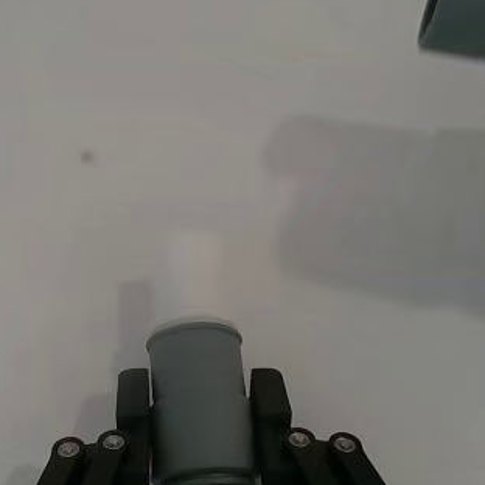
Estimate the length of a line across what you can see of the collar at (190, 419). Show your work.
Actual span ~ 2.4 cm
Edge pixels: (154, 423), (250, 415)
Apparent span = sqrt((250 - 154)**2 + (423 - 415)**2) = 96 px
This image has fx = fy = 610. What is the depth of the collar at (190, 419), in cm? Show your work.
Distance from the camera = focal length * actual span / apparent span = 610 * 2.4 / 96 = 15.2 cm
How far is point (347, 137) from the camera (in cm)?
21.1
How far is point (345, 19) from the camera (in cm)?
23.9
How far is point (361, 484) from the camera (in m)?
0.135
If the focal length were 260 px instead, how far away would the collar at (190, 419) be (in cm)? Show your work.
Distance from the camera = focal length * actual span / apparent span = 260 * 2.4 / 96 = 6.5 cm
